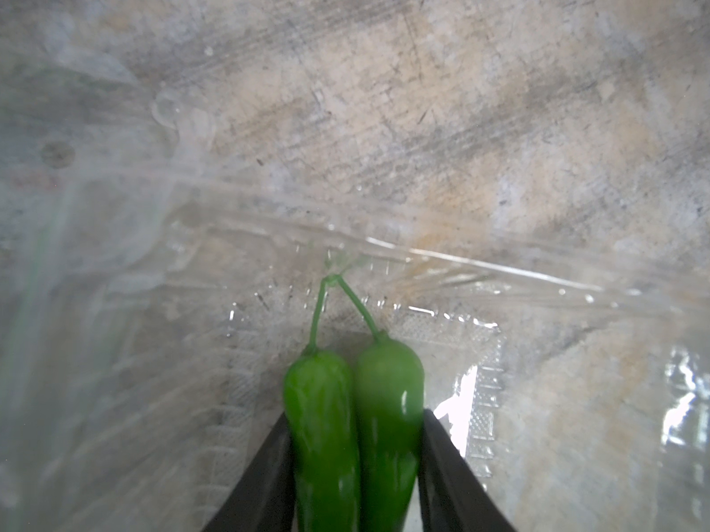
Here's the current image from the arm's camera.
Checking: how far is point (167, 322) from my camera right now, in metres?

approximately 0.095 m

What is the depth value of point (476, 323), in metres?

approximately 0.108 m

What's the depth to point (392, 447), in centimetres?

approximately 7.7 cm

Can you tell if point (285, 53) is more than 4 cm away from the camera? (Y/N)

Y

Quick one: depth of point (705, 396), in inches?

approximately 4.7 in

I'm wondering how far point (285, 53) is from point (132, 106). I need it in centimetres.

approximately 5.2 cm

